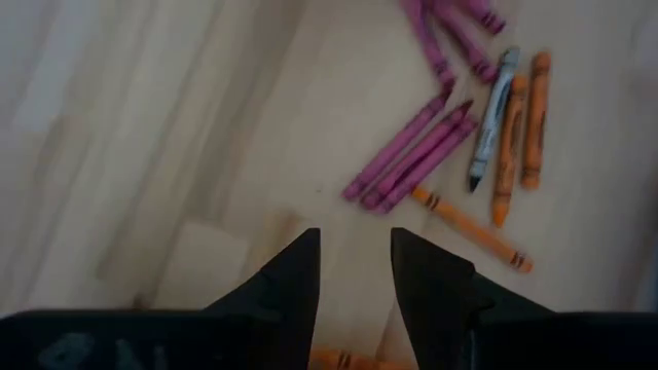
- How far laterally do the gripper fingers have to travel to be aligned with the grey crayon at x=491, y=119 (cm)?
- 8.5 centimeters to the right
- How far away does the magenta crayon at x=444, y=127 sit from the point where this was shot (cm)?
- Roughly 19.6 centimeters
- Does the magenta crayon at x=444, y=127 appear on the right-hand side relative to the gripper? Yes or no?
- Yes
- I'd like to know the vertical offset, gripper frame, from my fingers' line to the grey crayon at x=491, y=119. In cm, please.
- 2.6 centimeters up
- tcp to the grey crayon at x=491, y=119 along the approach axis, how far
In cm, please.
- Roughly 10.3 centimeters
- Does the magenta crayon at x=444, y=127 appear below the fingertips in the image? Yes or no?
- No
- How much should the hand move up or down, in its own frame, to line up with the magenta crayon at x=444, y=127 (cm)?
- 2.2 centimeters up
